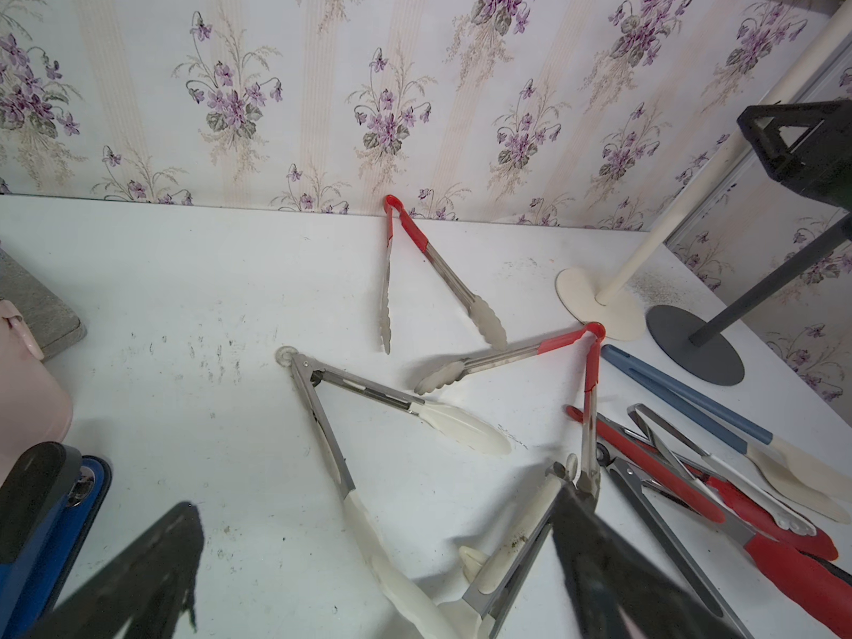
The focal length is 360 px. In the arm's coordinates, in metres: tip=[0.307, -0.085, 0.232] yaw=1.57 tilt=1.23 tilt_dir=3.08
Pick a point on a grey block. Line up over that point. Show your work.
Grey block: pixel (33, 309)
Where the gripper would land: (320, 617)
Error right in the image ~ -0.280 m
Error up in the image ~ 0.196 m
Image right, in the arm's axes = (cos(yaw), sin(yaw)) = (cos(1.57), sin(1.57)) = (0.001, 1.000)
Image up, in the arm's axes = (-sin(yaw), cos(yaw)) = (-1.000, 0.001)
Move = error right * image right + error up * image up = -0.280 * (0.001, 1.000) + 0.196 * (-1.000, 0.001) = (-0.196, -0.280) m
Goal = tip + move = (0.307, -0.085) + (-0.196, -0.280) = (0.111, -0.365) m
Length of the move = sqrt((-0.196)**2 + (-0.280)**2) = 0.342 m
Lined up before moving (within 0.02 m)? 0.342 >= 0.02, so no
